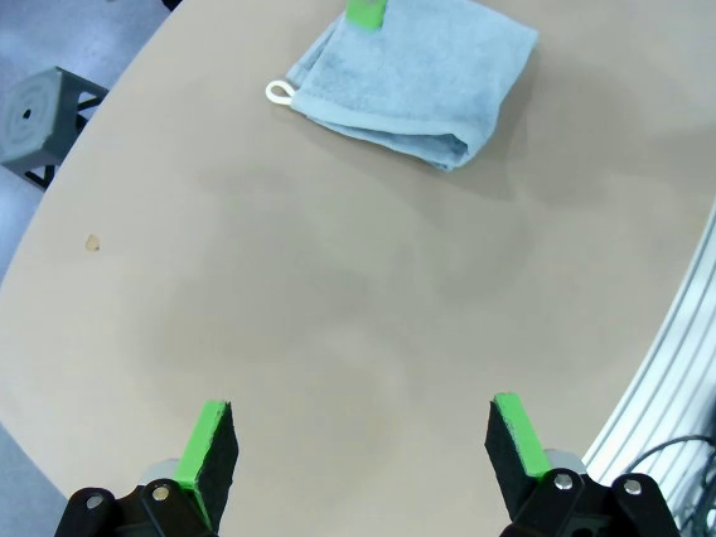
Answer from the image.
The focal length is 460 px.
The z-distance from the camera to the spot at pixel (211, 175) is 398 millimetres.
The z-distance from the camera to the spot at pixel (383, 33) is 396 millimetres.
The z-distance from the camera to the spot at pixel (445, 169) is 372 millimetres.
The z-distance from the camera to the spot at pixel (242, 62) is 408 millimetres.
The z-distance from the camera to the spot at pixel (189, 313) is 386 millimetres.
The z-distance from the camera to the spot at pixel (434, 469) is 352 millimetres.
